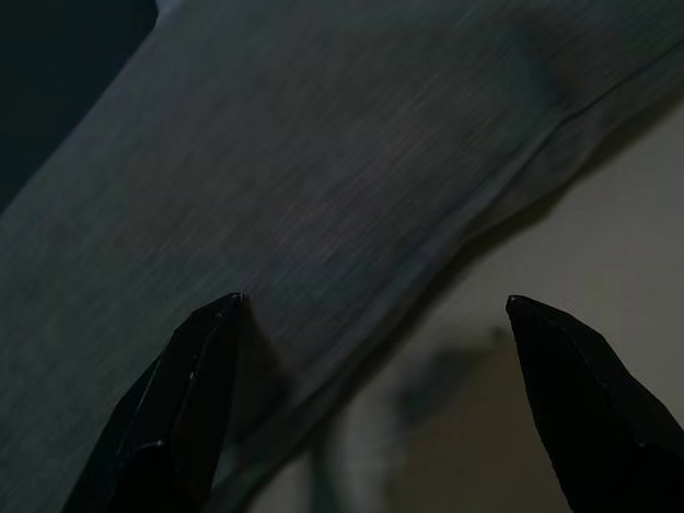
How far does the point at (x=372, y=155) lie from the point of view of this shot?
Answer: Roughly 4.4 in from the viewpoint.
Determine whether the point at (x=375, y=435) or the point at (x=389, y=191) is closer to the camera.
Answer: Should be the point at (x=389, y=191).
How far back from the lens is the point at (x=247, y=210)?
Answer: Somewhere near 4.4 in.
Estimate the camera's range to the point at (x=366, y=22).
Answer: Maybe 4.6 in.
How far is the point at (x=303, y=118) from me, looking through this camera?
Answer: 4.5 in, roughly.
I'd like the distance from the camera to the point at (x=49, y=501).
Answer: The depth is 4.3 in.
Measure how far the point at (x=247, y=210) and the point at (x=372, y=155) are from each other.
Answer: Just about 1.4 in.
